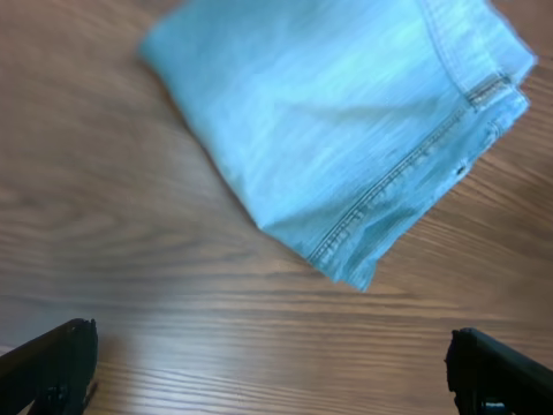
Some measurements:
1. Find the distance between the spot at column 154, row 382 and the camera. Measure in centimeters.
33.0 centimeters
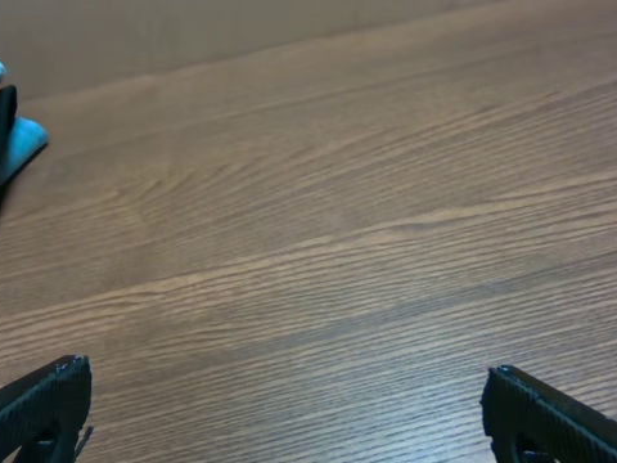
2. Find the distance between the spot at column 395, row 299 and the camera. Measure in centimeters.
27.0 centimeters
